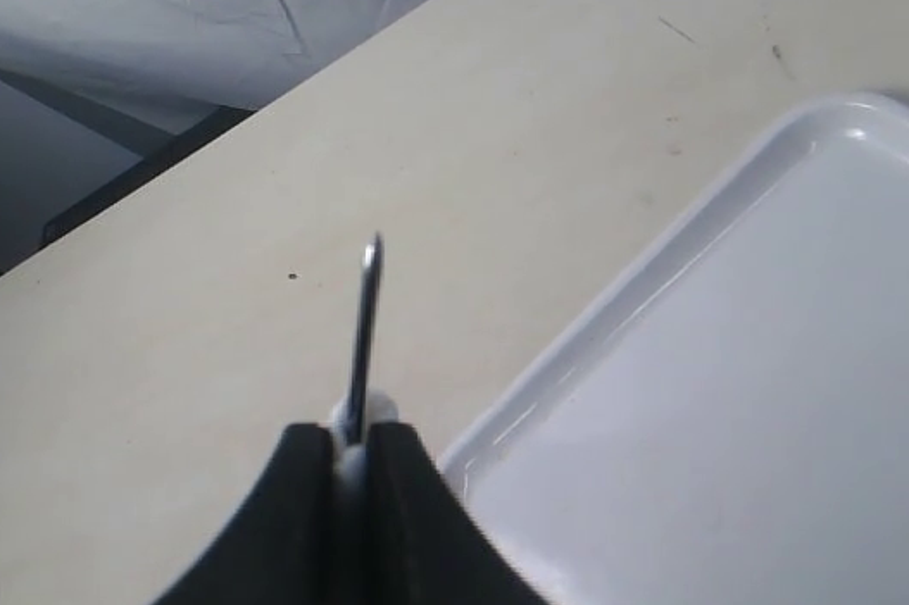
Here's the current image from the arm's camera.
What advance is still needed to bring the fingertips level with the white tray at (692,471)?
about 17.6 cm

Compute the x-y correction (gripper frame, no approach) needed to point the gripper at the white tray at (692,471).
13.3 cm to the right, 11.9 cm down

